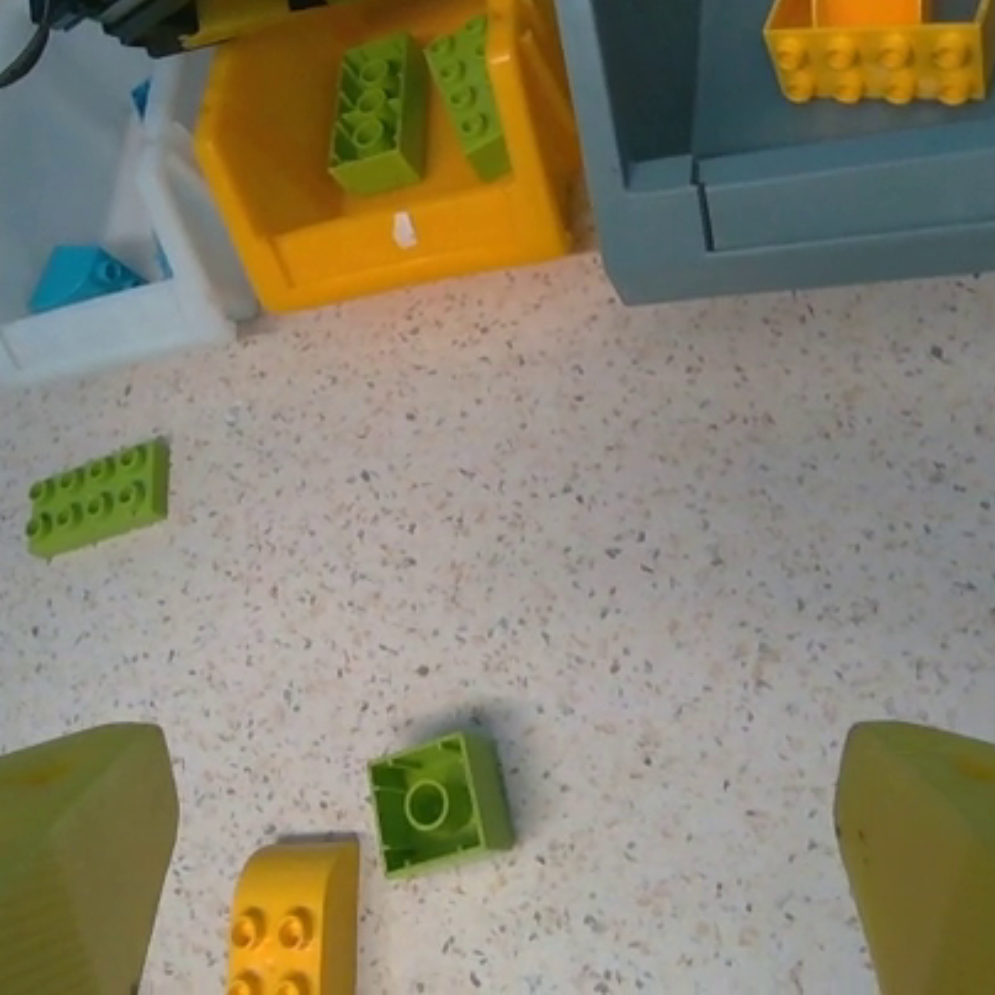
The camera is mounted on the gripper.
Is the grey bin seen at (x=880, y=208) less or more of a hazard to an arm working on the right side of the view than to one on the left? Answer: more
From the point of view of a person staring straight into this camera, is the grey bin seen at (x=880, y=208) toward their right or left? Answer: left
